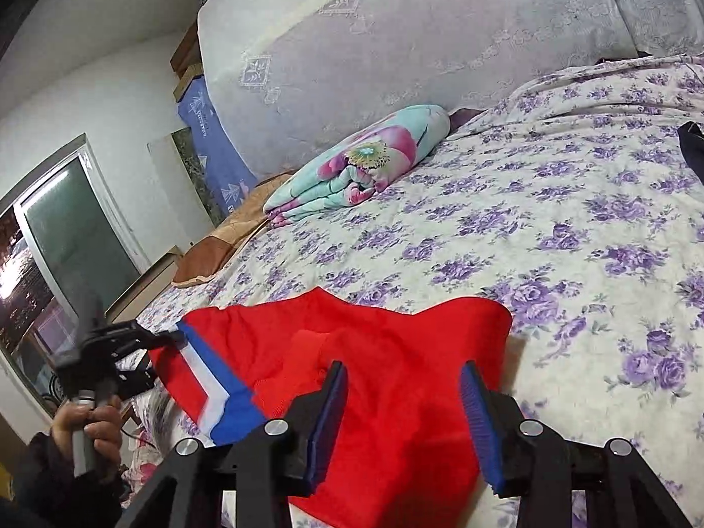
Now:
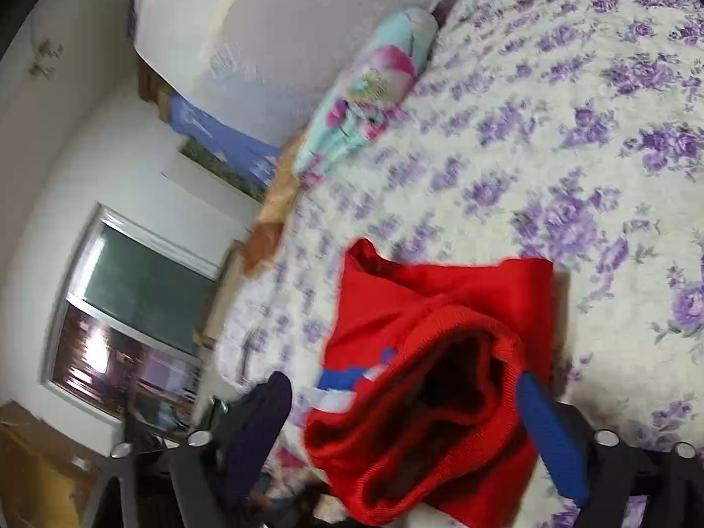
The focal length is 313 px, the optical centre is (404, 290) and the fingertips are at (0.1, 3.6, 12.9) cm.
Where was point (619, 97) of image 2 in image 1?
[595, 221]
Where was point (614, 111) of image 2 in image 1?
[588, 230]
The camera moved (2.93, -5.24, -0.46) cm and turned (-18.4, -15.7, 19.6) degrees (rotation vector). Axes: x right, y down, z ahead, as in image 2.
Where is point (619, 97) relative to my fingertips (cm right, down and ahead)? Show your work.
In image 1: (595, 221)
Lens distortion: too large to triangulate
Depth: about 16.4 cm
Right of the camera: about 16.7 cm
Down from the camera: about -15.0 cm
Offset = (right, down, depth) - fingertips = (16.7, -15.0, 16.4) - (0.1, 3.6, 12.9) = (16.6, -18.6, 3.5) cm
Would the fingertips close on that exact spot? no
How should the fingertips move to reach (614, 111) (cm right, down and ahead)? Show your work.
In image 1: (588, 230)
Lens distortion: too large to triangulate
Depth: about 16.6 cm
Right of the camera: about 15.7 cm
Down from the camera: about -13.5 cm
Offset = (right, down, depth) - fingertips = (15.7, -13.5, 16.6) - (0.1, 3.6, 12.9) = (15.6, -17.1, 3.7) cm
Would the fingertips close on that exact spot? no
